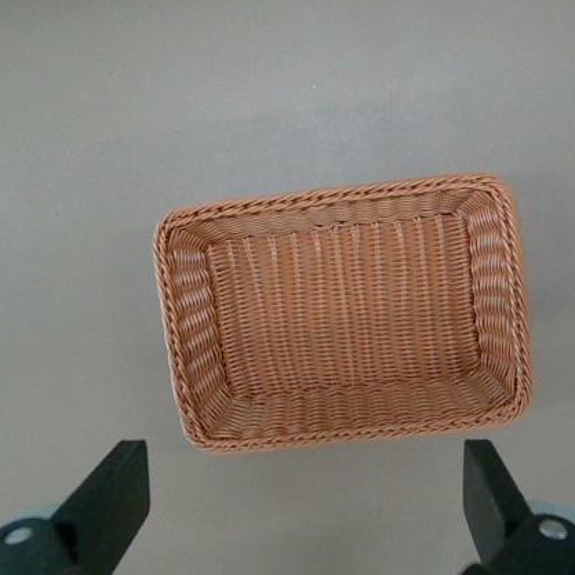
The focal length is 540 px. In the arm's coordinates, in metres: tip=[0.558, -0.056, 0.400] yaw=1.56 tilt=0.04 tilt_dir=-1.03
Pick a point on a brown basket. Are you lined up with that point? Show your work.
Brown basket: at (350, 312)
Spot straight below the gripper: (344, 267)
Gap right in the image ≈ 0.006 m
Gap up in the image ≈ -0.047 m
Image right, in the arm's axes = (cos(yaw), sin(yaw)) = (cos(1.56), sin(1.56)) = (0.011, 1.000)
Image up, in the arm's axes = (-sin(yaw), cos(yaw)) = (-1.000, 0.011)
Move = gap right · image right + gap up · image up = 0.006 · (0.011, 1.000) + (-0.047) · (-1.000, 0.011) = (0.047, 0.005) m
New position = tip + move = (0.558, -0.056) + (0.047, 0.005) = (0.605, -0.051) m
Length of the move = √(0.047² + 0.005²) = 0.047 m
Lined up (within 0.02 m)? 0.047 ≥ 0.02, so no
